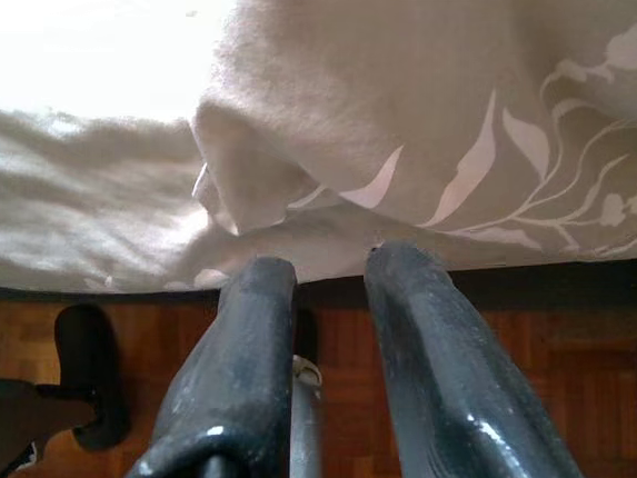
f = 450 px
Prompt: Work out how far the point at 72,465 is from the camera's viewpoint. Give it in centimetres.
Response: Approx. 67.2 centimeters

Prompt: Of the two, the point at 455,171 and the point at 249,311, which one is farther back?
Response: The point at 455,171

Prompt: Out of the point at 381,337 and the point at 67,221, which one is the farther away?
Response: The point at 67,221

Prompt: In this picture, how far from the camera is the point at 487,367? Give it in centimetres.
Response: Approx. 5.9 centimeters

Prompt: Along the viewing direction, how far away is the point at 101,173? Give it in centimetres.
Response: Approx. 22.1 centimeters

